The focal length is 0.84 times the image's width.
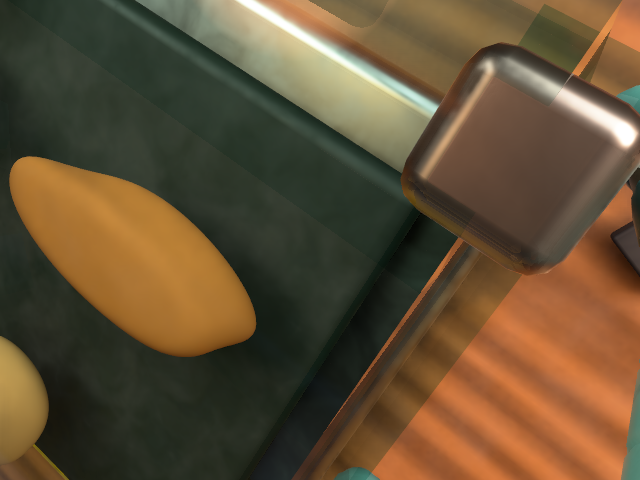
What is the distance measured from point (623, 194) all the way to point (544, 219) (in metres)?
0.373

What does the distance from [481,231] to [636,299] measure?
1.268 feet

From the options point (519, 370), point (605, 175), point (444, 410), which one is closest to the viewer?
point (605, 175)

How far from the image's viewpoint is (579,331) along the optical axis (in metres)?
0.408

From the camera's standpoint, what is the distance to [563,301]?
410mm

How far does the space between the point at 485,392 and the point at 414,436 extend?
77 mm

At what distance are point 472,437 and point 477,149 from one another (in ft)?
1.444

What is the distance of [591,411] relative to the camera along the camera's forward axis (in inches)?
16.24

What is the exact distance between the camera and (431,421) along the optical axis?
0.466 meters

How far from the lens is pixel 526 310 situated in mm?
421

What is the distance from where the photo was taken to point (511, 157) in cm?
6.4

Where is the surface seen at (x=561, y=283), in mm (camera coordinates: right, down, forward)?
(182, 33, 408)

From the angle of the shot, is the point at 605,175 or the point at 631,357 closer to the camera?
the point at 605,175

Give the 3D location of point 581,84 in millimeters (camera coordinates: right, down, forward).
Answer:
(30, -18, 62)

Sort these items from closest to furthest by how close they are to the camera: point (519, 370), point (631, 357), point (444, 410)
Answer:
point (631, 357), point (519, 370), point (444, 410)

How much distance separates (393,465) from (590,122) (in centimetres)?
48.0

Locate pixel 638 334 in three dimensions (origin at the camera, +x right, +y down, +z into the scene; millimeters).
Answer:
(231, 69, 392)

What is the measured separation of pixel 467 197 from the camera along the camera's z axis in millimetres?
66

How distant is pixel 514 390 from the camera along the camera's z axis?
0.434 m

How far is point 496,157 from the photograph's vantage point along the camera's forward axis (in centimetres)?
6.4

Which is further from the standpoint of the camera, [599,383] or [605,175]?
[599,383]

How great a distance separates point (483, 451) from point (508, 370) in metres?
0.076

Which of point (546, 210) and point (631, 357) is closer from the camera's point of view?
point (546, 210)
